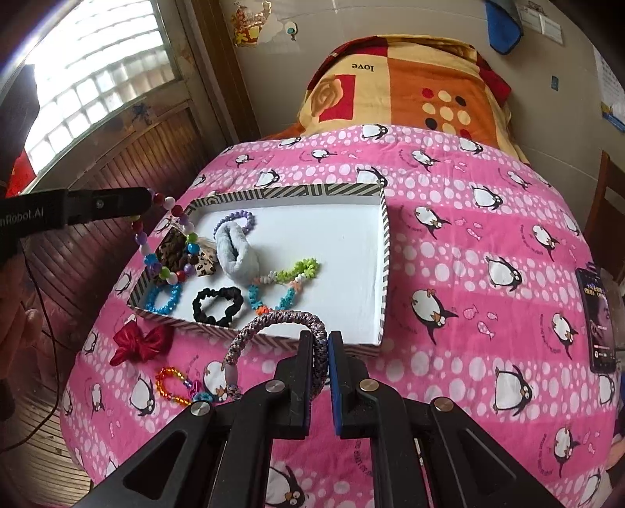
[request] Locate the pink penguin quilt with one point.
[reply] (469, 274)
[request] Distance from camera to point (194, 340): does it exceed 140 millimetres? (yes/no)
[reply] Yes.
